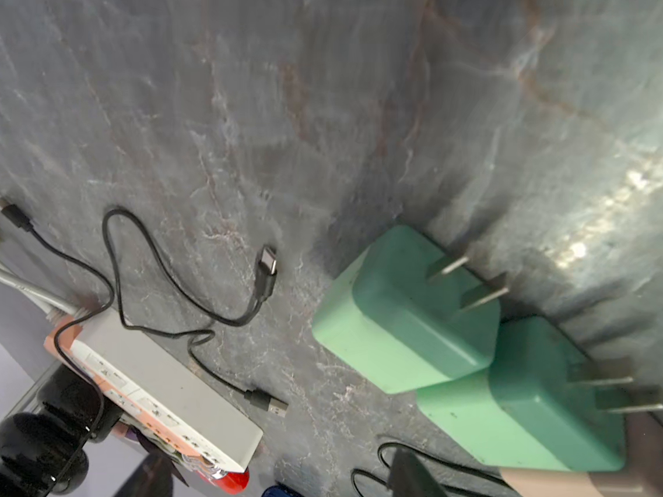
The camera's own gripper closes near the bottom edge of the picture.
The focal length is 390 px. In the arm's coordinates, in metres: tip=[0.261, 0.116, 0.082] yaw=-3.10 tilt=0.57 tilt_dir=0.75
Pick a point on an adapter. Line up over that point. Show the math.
Adapter: at (537, 414)
Spot straight below the gripper: (345, 321)
Error right in the picture ≈ 0.058 m
Error up in the picture ≈ -0.006 m
Picture right, in the arm's axes = (cos(yaw), sin(yaw)) = (cos(-3.10), sin(-3.10)) = (-0.999, -0.042)
Picture up, in the arm's axes = (-sin(yaw), cos(yaw)) = (0.042, -0.999)
Move = error right · picture right + error up · picture up = 0.058 · (-0.999, -0.042) + (-0.006) · (0.042, -0.999) = (-0.058, 0.004) m
New position = tip + move = (0.261, 0.116) + (-0.058, 0.004) = (0.203, 0.120) m
Distance to move = √((-0.058)² + 0.004²) = 0.058 m
Lined up already (within 0.02 m)? 0.058 ≥ 0.02, so no
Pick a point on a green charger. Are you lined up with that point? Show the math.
Green charger: at (409, 314)
Spot straight below the gripper: (345, 321)
Error right in the picture ≈ 0.017 m
Error up in the picture ≈ 0.013 m
Picture right, in the arm's axes = (cos(yaw), sin(yaw)) = (cos(-3.10), sin(-3.10)) = (-0.999, -0.042)
Picture up, in the arm's axes = (-sin(yaw), cos(yaw)) = (0.042, -0.999)
Move = error right · picture right + error up · picture up = 0.017 · (-0.999, -0.042) + 0.013 · (0.042, -0.999) = (-0.016, -0.014) m
New position = tip + move = (0.261, 0.116) + (-0.016, -0.014) = (0.245, 0.102) m
Distance to move = √((-0.016)² + (-0.014)²) = 0.021 m
Lined up (within 0.02 m)? 0.021 ≥ 0.02, so no
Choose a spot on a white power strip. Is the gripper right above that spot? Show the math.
White power strip: at (144, 380)
Spot straight below the gripper: (345, 321)
Error right in the picture ≈ -0.132 m
Error up in the picture ≈ -0.162 m
Picture right, in the arm's axes = (cos(yaw), sin(yaw)) = (cos(-3.10), sin(-3.10)) = (-0.999, -0.042)
Picture up, in the arm's axes = (-sin(yaw), cos(yaw)) = (0.042, -0.999)
Move = error right · picture right + error up · picture up = -0.132 · (-0.999, -0.042) + (-0.162) · (0.042, -0.999) = (0.125, 0.167) m
New position = tip + move = (0.261, 0.116) + (0.125, 0.167) = (0.386, 0.283) m
Distance to move = √(0.125² + 0.167²) = 0.209 m
Lined up (within 0.02 m)? 0.209 ≥ 0.02, so no
